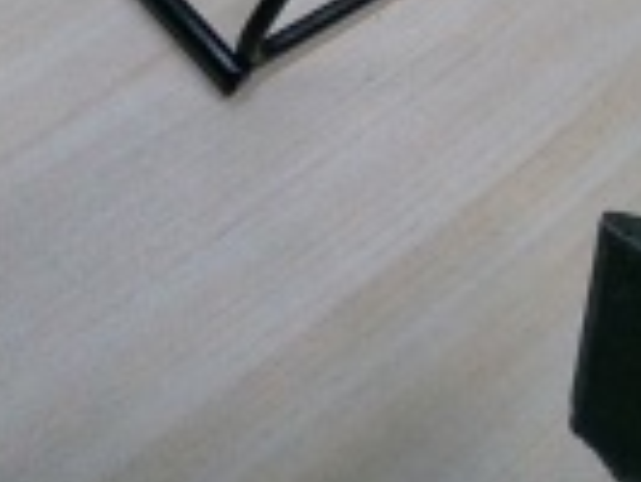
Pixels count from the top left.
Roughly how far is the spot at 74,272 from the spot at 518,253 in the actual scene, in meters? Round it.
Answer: distance from the spot at 74,272 to the spot at 518,253 is roughly 0.06 m
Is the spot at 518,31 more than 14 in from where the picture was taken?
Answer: Nope
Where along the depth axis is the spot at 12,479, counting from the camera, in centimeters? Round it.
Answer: Measured from the camera, the spot at 12,479 is 13 cm away.
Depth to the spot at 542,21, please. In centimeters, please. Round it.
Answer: The depth of the spot at 542,21 is 18 cm.
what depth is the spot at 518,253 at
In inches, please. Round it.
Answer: From where the picture was taken, the spot at 518,253 is about 6 in away.
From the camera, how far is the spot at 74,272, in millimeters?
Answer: Seen from the camera, the spot at 74,272 lies at a depth of 140 mm.
